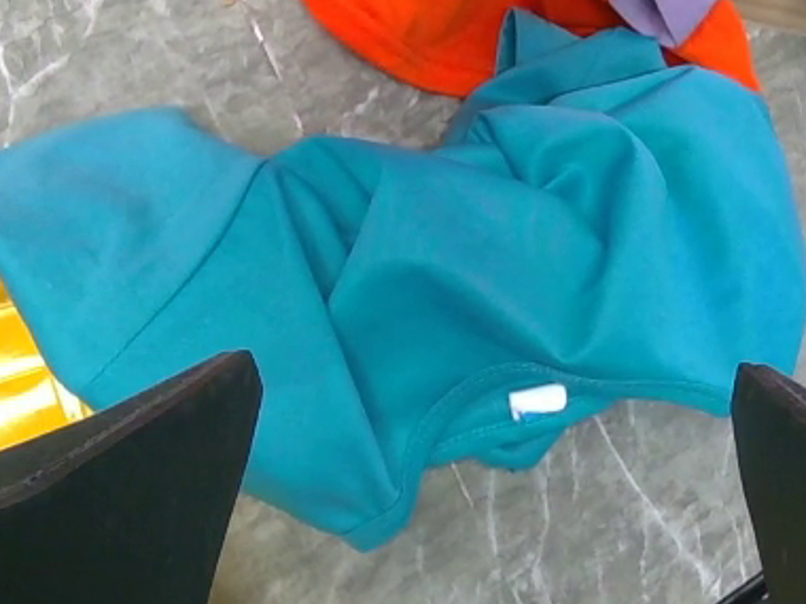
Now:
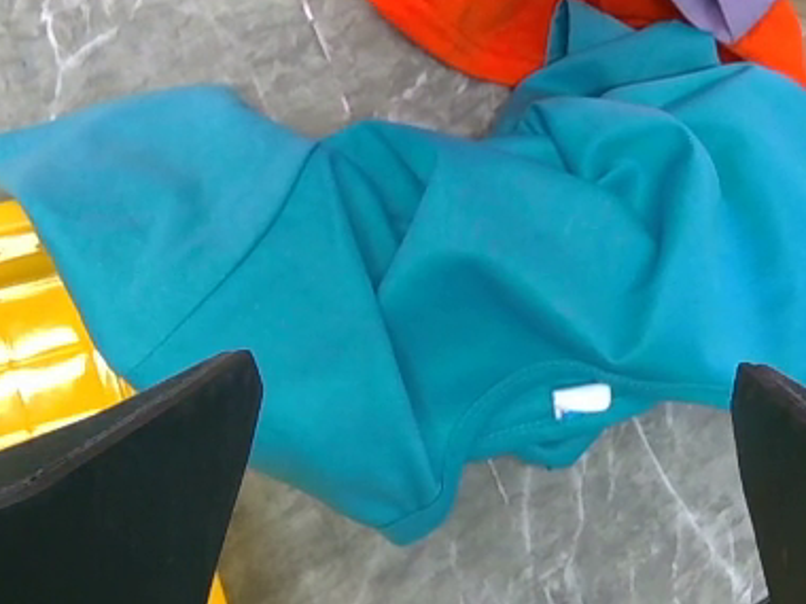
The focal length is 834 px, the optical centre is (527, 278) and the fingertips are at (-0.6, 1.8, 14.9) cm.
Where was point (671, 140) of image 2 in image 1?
[614, 143]
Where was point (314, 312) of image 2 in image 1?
[265, 324]
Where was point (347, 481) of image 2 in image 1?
[306, 490]
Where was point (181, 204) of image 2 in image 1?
[130, 224]
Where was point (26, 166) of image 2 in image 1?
out of view
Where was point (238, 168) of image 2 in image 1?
[187, 187]
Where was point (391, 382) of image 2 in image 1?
[345, 390]
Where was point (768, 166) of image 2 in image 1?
[713, 165]
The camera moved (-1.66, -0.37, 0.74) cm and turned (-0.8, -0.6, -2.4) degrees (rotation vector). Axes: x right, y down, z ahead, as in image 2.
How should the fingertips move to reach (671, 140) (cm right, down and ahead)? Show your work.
Same point in image 1: (614, 143)
Lens distortion: small
With the camera's turn undone = (614, 143) rotated by (0.8, 0.6, 2.4) degrees = (629, 135)
Shift in x = 629 − 671 = -42 px
Pixels from centre = 629 − 527 = 102 px
Depth = (focal length × move right − pixels from centre × move ahead) / shift = (834 × (-1.66) − 102 × 0.74) / (-42) = (-1384.44 − 75.48) / (-42) = -1459.92 / (-42) = 34.8 cm
Right of the camera = (x − centre x) × depth / focal length = (671 − 527) × 34.8 / 834 = 6.0 cm
Down from the camera = (y − centre y) × depth / focal length = (140 − 278) × 34.8 / 834 = -5.8 cm
From the fingertips = (right, down, depth) − fingertips = (6.0, -5.8, 34.8) − (-0.6, 1.8, 14.9) = (6.6, -7.6, 19.9) cm
Would the fingertips close on that exact spot? no
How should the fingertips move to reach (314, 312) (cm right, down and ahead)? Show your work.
Same point in image 1: (265, 324)
Lens distortion: small
With the camera's turn undone = (265, 324) rotated by (0.8, 0.6, 2.4) degrees = (273, 301)
Shift in x = 273 − 314 = -41 px
Pixels from centre = 273 − 527 = -254 px
Depth = (focal length × move right − pixels from centre × move ahead) / shift = (834 × (-1.66) − (-254) × 0.74) / (-41) = (-1384.44 − (-187.96)) / (-41) = -1196.48 / (-41) = 29.2 cm
Right of the camera = (x − centre x) × depth / focal length = (314 − 527) × 29.2 / 834 = -7.5 cm
Down from the camera = (y − centre y) × depth / focal length = (312 − 278) × 29.2 / 834 = 1.2 cm
From the fingertips = (right, down, depth) − fingertips = (-7.5, 1.2, 29.2) − (-0.6, 1.8, 14.9) = (-6.9, -0.6, 14.3) cm
Would the fingertips close on that exact spot? no
